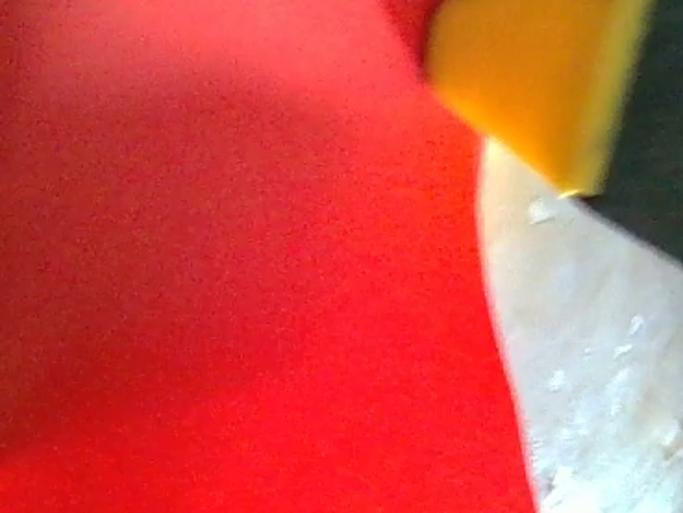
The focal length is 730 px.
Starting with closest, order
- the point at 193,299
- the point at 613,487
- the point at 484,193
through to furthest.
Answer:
the point at 193,299, the point at 484,193, the point at 613,487

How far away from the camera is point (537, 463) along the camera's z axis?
0.668 ft

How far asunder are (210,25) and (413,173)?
5.0 cm

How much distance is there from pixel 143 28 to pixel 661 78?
71 millimetres

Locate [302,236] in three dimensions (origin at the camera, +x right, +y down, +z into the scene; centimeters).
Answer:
(-0.6, -0.3, 12.0)

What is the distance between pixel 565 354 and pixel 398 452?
0.228ft

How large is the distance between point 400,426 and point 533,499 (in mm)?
77

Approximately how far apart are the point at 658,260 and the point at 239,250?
166mm

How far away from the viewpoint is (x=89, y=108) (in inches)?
3.55

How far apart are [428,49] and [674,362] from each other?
190 mm

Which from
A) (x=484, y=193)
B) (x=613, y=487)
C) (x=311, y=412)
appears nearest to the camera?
(x=311, y=412)

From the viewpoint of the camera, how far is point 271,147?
11.1 centimetres

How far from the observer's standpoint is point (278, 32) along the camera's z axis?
10.7 cm

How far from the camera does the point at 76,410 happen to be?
0.098 meters

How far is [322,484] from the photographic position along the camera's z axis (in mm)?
138

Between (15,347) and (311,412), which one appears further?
(311,412)

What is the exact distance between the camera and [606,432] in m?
0.234

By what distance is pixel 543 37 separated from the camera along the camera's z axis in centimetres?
11.0

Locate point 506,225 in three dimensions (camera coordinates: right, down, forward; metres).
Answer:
(0.037, -0.007, 0.162)

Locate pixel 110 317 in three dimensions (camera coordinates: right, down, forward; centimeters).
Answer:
(-3.1, 0.8, 9.8)

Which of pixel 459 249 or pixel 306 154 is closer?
pixel 306 154

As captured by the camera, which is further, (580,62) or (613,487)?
(613,487)

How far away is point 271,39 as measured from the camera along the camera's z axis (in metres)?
0.106
